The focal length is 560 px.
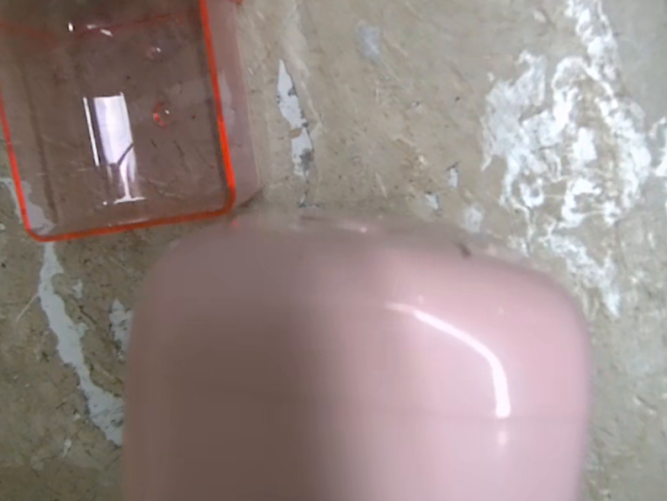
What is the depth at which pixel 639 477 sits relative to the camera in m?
0.143

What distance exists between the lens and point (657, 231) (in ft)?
0.443

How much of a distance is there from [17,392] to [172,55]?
10.1cm

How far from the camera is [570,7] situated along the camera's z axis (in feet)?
0.433

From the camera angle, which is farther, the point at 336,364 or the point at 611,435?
the point at 611,435

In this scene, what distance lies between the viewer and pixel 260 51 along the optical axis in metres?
0.144

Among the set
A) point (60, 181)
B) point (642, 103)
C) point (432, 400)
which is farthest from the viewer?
point (60, 181)

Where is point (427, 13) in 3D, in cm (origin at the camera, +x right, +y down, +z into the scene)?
(2.3, -5.5, 13.7)

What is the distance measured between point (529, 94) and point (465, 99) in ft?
0.050

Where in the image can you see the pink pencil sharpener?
(352,472)

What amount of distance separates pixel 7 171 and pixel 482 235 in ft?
0.432

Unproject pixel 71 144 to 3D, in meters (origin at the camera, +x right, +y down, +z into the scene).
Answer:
(-0.072, -0.028, 0.155)

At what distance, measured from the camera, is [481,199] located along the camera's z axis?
0.140 metres

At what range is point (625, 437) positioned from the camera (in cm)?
14.2

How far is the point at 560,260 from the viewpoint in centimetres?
13.9

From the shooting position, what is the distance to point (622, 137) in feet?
0.439

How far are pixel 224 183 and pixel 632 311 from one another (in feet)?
0.351

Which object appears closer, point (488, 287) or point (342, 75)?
point (488, 287)
